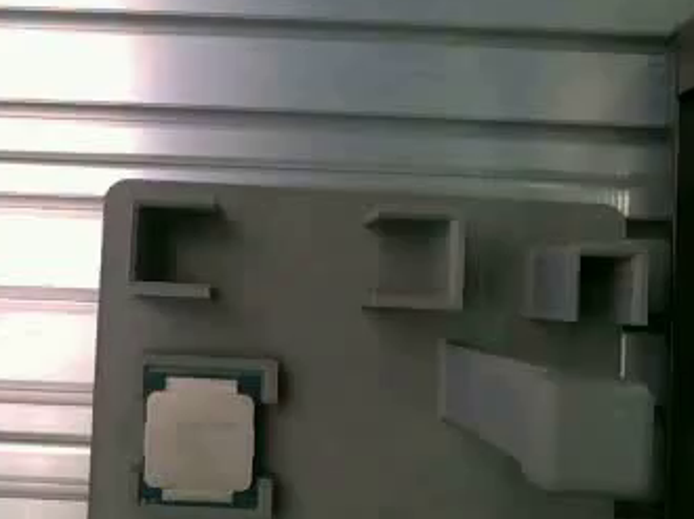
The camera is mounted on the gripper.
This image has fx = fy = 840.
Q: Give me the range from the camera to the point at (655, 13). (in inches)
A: Around 14.9 in.
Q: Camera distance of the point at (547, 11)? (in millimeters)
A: It's about 372 mm away.
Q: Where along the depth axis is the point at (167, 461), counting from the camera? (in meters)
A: It's roughly 0.324 m from the lens.
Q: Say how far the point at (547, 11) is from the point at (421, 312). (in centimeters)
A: About 14.1 cm, straight-line.
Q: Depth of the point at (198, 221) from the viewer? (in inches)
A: Roughly 13.5 in.
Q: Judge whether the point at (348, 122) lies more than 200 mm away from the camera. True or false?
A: True
